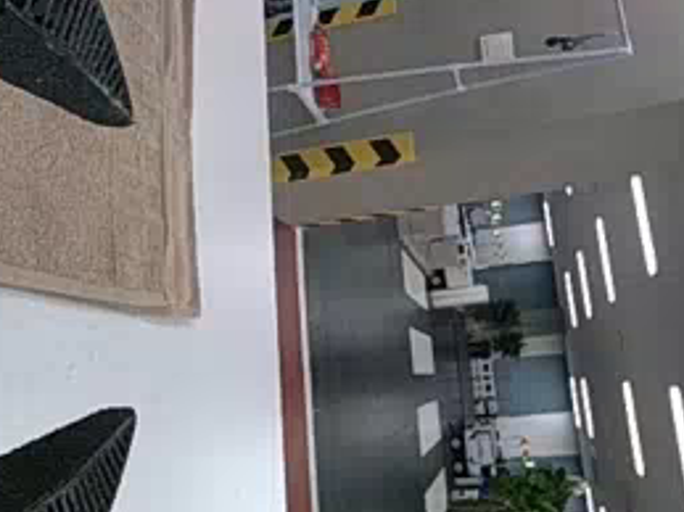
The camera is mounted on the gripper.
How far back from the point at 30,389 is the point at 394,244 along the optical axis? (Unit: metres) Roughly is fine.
6.3 metres.
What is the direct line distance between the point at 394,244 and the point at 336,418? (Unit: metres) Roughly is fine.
3.2 metres.
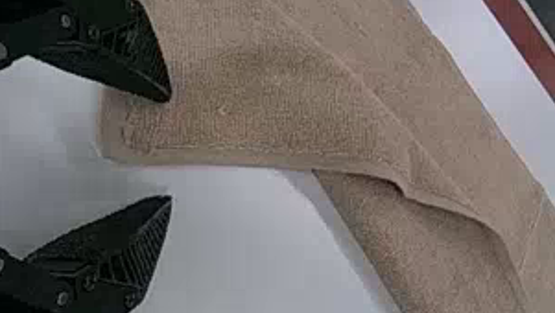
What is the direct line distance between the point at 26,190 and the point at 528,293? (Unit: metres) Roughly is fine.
0.4 metres.
